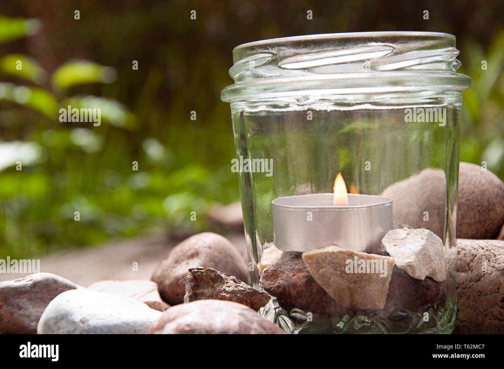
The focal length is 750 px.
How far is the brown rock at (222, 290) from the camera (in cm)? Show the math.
Edge pixels: (185, 287), (271, 297)
Real size ≈ 2.8 cm
Apparent size = √((271 − 185)² + (297 − 287)²) = 87 px
Depth = focal length × real size / apparent size = 750 × 2.8 / 87 = 24.1 cm
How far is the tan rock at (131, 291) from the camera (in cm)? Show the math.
Edge pixels: (89, 285), (165, 309)
Real size ≈ 3.0 cm
Apparent size = √((165 − 89)² + (309 − 285)²) = 80 px
Depth = focal length × real size / apparent size = 750 × 3.0 / 80 = 28.1 cm
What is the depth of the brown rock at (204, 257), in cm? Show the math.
Edge pixels: (151, 280), (240, 253)
Real size ≈ 3.7 cm
Apparent size = √((240 − 151)² + (280 − 253)²) = 93 px
Depth = focal length × real size / apparent size = 750 × 3.7 / 93 = 29.8 cm
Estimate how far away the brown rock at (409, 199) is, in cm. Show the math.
Edge pixels: (441, 169), (441, 239)
Real size ≈ 2.3 cm
Apparent size = 239 − 169 = 70 px
Depth = focal length × real size / apparent size = 750 × 2.3 / 70 = 24.6 cm
